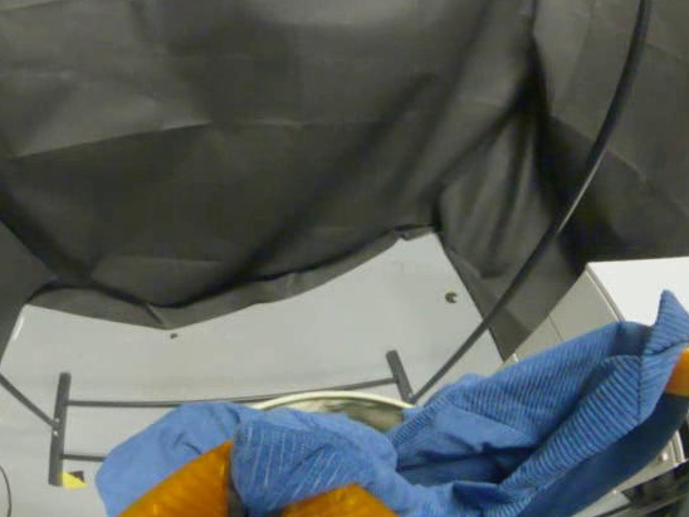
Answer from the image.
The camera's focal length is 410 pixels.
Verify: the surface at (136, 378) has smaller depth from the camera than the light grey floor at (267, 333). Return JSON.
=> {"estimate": true}
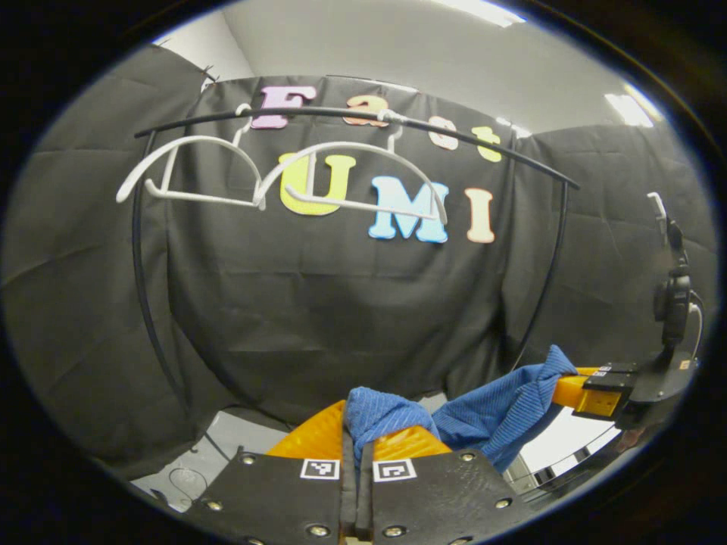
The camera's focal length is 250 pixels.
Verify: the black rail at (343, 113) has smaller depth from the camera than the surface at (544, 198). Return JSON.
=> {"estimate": true}
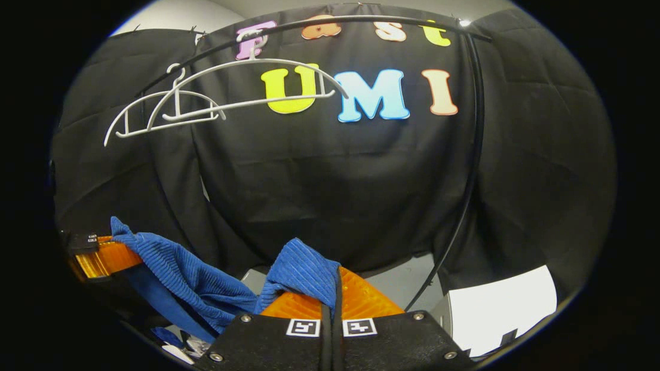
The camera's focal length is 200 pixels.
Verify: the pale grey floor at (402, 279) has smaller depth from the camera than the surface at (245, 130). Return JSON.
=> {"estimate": false}
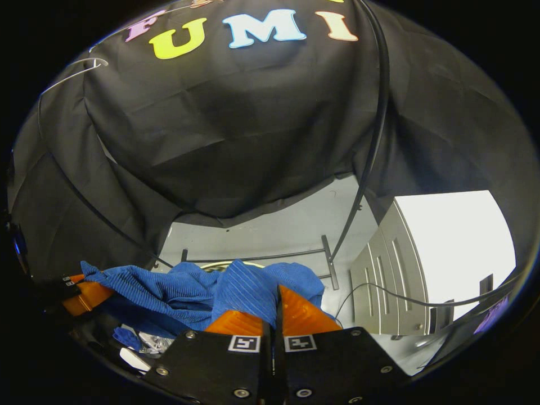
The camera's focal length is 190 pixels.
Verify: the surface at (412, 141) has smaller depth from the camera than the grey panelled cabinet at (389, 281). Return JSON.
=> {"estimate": false}
